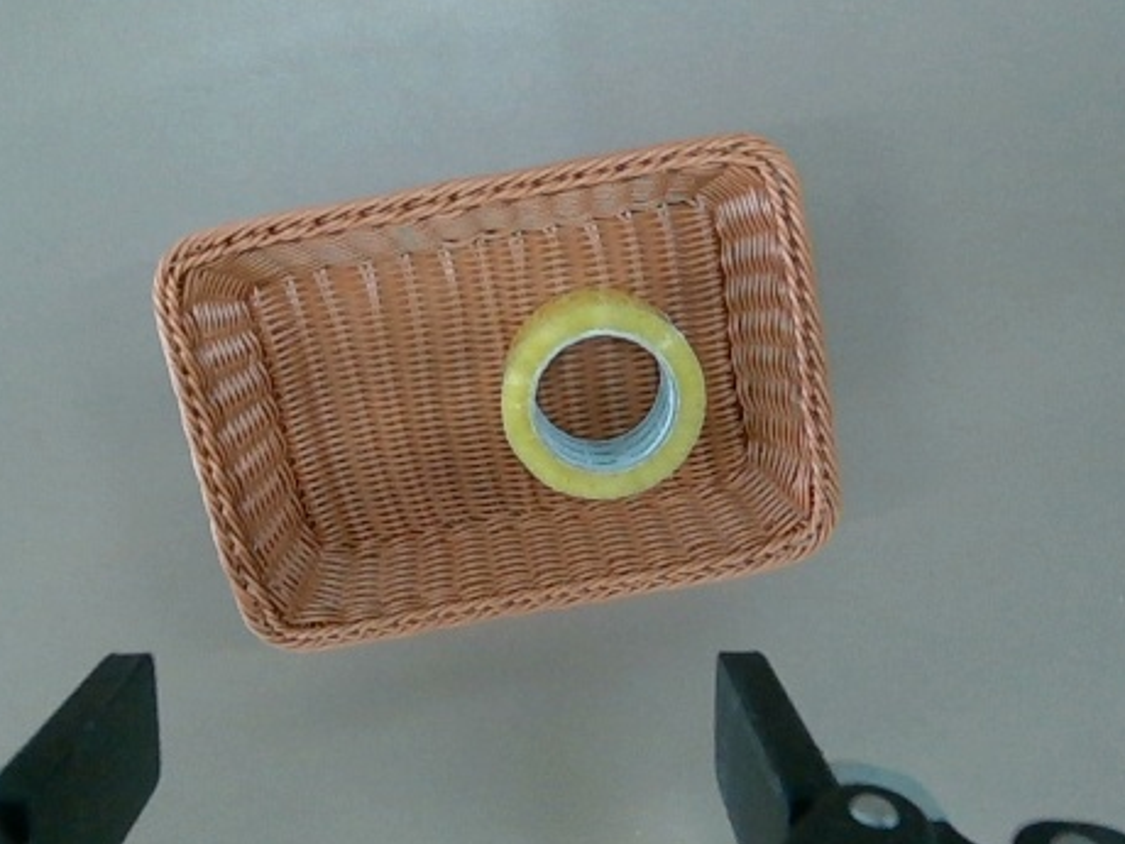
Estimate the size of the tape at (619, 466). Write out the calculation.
Actual size ≈ 11.3 cm
Edge pixels: (604, 289), (604, 497)
Apparent size = 497 - 289 = 208 px
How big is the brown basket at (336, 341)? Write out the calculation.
Actual size ≈ 33.1 cm
Edge pixels: (192, 448), (819, 340)
Apparent size = sqrt((819 - 192)^2 + (448 - 340)^2) = 636 px
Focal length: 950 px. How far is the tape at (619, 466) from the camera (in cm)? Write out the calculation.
Depth = focal length * actual size / apparent size = 950 * 11.3 / 208 = 51.6 cm
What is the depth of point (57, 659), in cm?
58.2
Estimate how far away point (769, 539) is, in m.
0.520
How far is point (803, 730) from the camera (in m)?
0.124
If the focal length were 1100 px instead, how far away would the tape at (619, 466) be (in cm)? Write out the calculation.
Depth = focal length * actual size / apparent size = 1100 * 11.3 / 208 = 59.8 cm
